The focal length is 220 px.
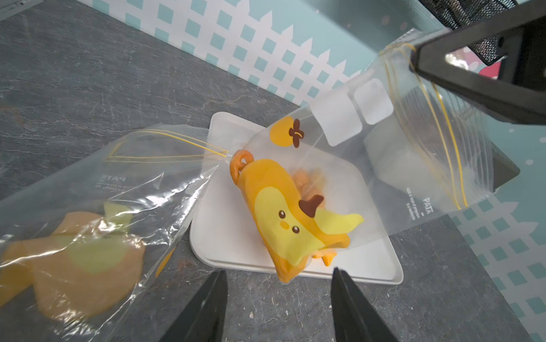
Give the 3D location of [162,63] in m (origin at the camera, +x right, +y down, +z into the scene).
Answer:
(-0.222, -0.204, 0.435)

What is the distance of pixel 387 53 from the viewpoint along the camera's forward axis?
14.3 cm

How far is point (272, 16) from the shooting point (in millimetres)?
507

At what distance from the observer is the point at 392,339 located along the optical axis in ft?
0.21

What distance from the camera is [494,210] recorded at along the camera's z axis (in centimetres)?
65.2

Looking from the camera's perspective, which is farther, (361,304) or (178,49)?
(178,49)

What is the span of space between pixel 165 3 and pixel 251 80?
0.25 m

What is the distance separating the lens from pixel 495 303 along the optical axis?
0.52m

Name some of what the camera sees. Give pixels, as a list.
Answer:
- bag (333,173)

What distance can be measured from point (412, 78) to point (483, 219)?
2.631ft

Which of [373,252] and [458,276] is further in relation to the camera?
[458,276]

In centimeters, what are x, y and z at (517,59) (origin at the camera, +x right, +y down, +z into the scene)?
(14.1, -6.0, 12.0)

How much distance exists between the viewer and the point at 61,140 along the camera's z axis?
0.26m

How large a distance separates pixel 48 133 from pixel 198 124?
0.605 feet

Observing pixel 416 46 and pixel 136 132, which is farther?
pixel 136 132

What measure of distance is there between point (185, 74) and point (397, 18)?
0.55 m

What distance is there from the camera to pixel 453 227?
0.67 metres

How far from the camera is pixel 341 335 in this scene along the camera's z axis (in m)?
0.08
